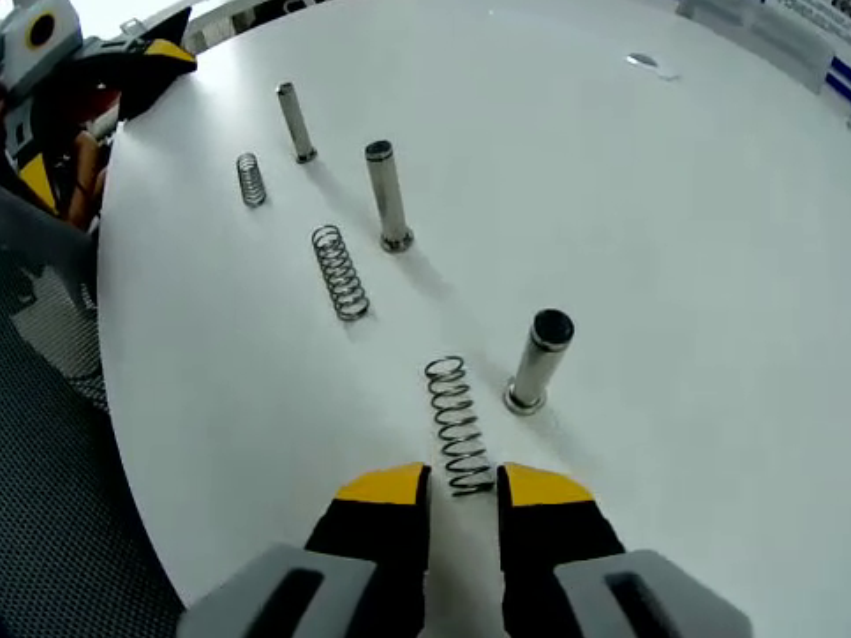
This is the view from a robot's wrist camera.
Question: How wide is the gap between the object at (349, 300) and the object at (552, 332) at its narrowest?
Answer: 7.0 cm

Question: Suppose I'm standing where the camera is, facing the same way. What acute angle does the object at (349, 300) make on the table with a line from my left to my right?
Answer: 65 degrees

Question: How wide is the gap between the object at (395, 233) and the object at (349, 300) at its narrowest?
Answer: 1.7 cm

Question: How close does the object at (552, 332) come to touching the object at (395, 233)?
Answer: 8.5 cm

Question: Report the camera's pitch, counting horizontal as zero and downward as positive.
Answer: 60 degrees

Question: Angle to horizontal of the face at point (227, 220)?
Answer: 0 degrees

